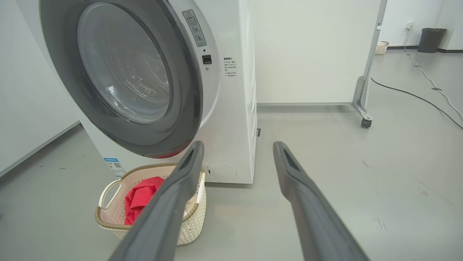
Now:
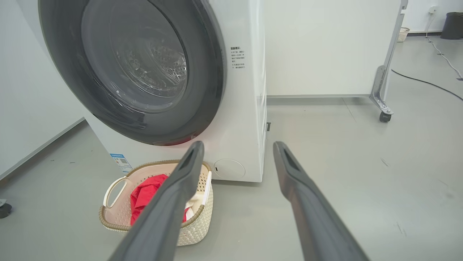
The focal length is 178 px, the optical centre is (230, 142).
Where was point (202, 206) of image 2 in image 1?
[196, 204]
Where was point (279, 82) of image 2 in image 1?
[268, 90]
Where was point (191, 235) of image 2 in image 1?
[186, 233]
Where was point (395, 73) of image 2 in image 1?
[376, 83]
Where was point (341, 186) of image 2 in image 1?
[327, 186]
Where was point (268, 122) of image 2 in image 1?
[258, 128]
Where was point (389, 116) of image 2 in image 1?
[369, 122]
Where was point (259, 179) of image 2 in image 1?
[251, 181]
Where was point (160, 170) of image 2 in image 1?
[153, 173]
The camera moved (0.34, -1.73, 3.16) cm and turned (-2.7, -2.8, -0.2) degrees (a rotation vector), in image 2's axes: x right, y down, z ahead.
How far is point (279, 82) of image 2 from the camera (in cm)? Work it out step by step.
In image 1: (268, 90)
Lens distortion: small
Corrected for the turn = (268, 90) rotated by (2.7, 2.8, 0.2) degrees = (278, 80)
Shift in y = 80 - 82 = -2 px, too small to triangulate
Depth by eye ≈ 98.6 cm
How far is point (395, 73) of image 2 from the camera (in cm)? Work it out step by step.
In image 1: (376, 83)
Lens distortion: too large to triangulate
Depth by eye ≈ 128.0 cm
